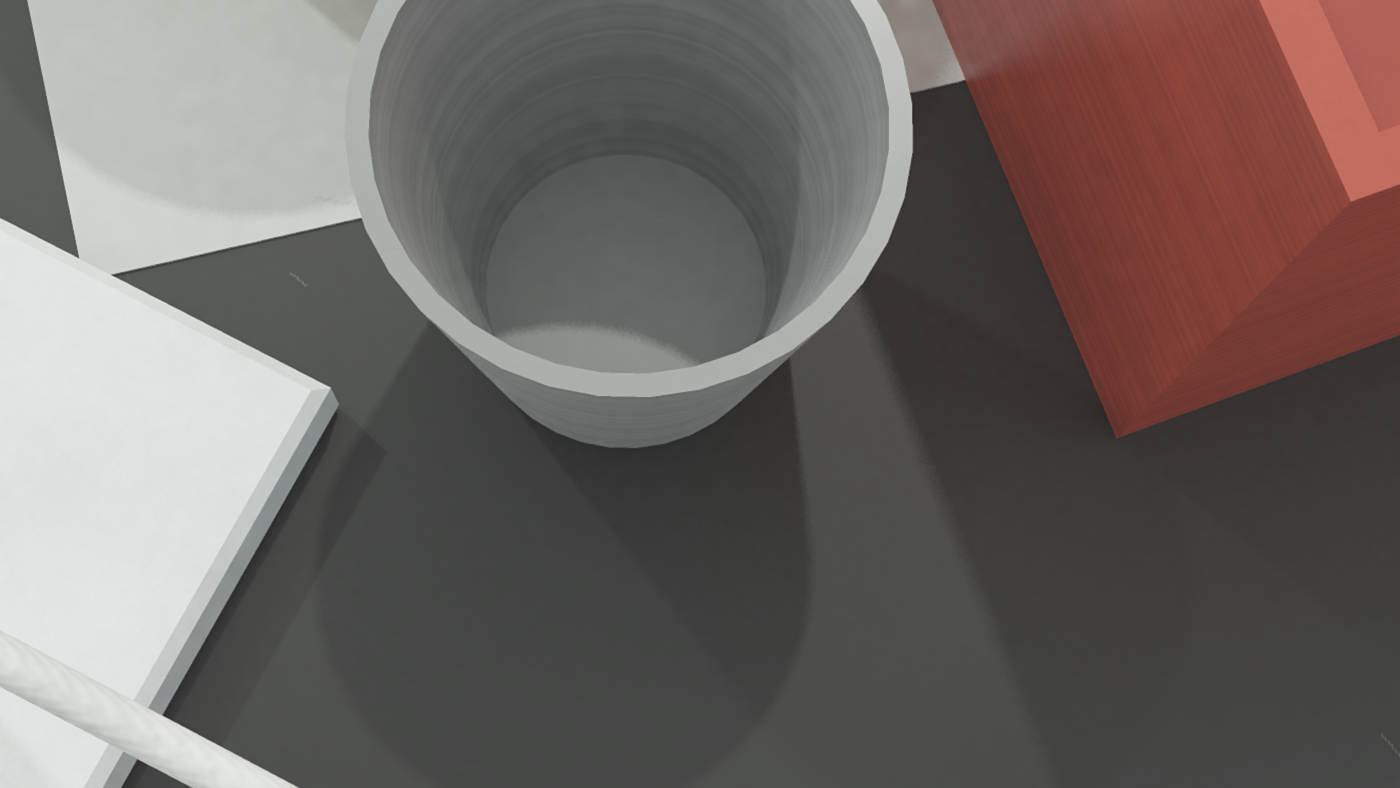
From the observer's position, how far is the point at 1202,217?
0.297 meters

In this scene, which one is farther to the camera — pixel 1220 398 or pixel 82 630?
pixel 1220 398

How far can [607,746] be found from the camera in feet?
1.163

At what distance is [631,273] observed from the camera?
0.367 m

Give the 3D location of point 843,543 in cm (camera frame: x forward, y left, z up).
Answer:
(36.3, -2.3, -2.4)

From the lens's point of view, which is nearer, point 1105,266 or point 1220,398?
point 1105,266

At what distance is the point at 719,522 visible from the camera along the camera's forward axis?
363 millimetres

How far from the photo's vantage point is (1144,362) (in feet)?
1.119

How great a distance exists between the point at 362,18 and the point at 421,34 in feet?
0.258

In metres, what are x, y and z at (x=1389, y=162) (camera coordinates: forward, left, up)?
(0.253, -0.076, 0.025)

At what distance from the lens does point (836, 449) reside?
0.367 m

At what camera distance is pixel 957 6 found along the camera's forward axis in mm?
372

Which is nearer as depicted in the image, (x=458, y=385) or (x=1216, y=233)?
(x=1216, y=233)

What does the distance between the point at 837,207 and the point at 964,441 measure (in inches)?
2.45

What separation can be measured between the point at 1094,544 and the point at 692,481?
0.064m

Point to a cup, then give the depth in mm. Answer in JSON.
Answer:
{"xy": [628, 190], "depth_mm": 371}

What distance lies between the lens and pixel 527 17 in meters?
0.325

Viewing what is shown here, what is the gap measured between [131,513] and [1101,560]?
5.90 inches
